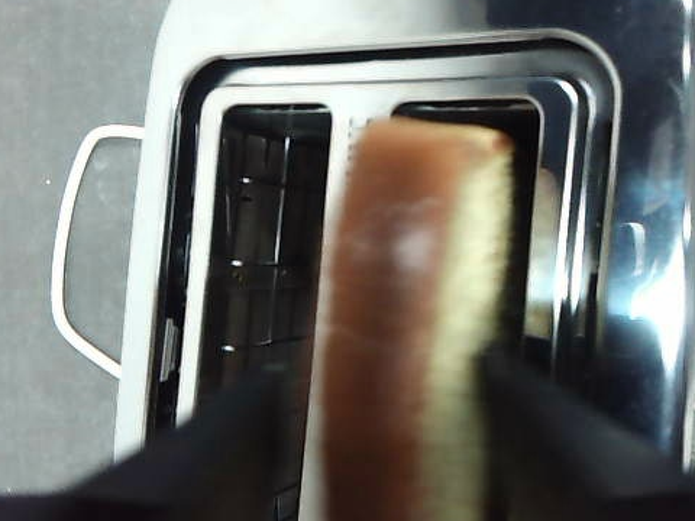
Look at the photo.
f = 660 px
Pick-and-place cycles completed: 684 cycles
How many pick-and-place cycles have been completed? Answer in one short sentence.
684 cycles have been completed.
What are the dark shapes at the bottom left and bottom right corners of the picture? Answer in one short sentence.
They are the blurry black fingers of the gripper.
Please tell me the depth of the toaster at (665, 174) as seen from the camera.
0.13 metres
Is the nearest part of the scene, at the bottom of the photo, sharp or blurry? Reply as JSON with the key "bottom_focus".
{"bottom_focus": "blurry"}
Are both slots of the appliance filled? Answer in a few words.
No, the left one is empty.
